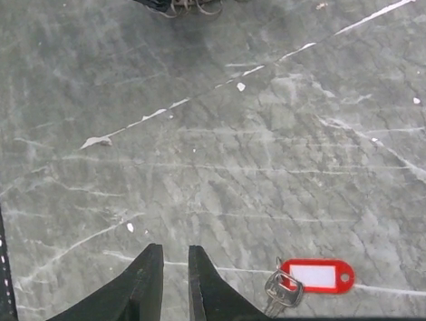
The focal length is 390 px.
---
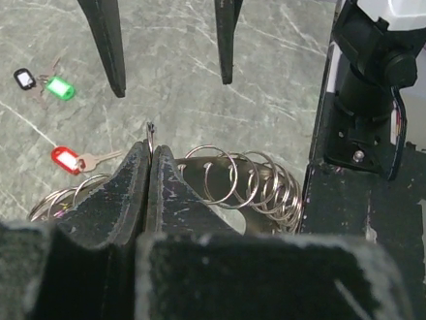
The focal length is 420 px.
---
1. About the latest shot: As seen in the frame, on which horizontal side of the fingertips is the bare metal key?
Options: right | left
left
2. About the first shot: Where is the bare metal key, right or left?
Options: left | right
right
